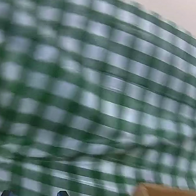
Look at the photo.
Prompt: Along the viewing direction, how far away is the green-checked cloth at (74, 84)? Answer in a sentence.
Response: It's about 50cm away.

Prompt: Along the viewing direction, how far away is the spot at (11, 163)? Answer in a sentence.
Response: It's about 45cm away.

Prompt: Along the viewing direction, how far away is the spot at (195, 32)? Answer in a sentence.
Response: It's about 78cm away.

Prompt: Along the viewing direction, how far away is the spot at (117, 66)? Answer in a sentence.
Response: It's about 57cm away.

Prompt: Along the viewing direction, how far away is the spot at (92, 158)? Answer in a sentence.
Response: It's about 56cm away.

